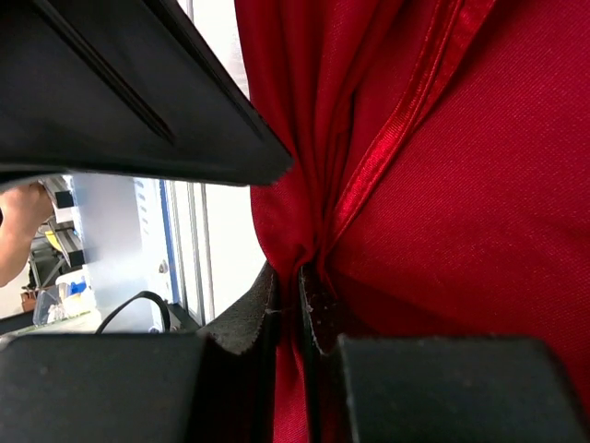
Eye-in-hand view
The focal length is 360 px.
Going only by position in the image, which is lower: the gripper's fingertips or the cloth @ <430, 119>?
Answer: the gripper's fingertips
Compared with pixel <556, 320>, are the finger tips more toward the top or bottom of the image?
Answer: top
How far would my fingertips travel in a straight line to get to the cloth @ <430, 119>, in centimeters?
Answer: ~8.0 centimeters
